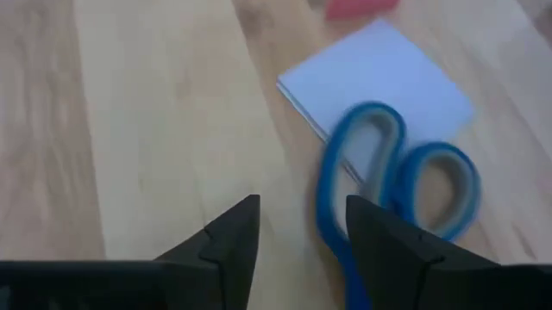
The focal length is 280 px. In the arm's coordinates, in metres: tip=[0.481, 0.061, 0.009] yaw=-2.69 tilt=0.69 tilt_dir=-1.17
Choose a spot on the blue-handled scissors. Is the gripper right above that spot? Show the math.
Blue-handled scissors: at (395, 176)
Spot straight below the gripper: (298, 211)
Gap right in the picture ~ 0.044 m
Gap up in the picture ~ 0.014 m
Picture right, in the arm's axes = (cos(yaw), sin(yaw)) = (cos(-2.69), sin(-2.69)) = (-0.900, -0.436)
Picture up, in the arm's axes = (-sin(yaw), cos(yaw)) = (0.436, -0.900)
Move = gap right * picture right + gap up * picture up = 0.044 * (-0.900, -0.436) + 0.014 * (0.436, -0.900) = (-0.033, -0.032) m
Goal = tip + move = (0.481, 0.061) + (-0.033, -0.032) = (0.448, 0.029) m
Distance to move = sqrt((-0.033)**2 + (-0.032)**2) = 0.046 m
Lined up (within 0.02 m)? 0.046 >= 0.02, so no
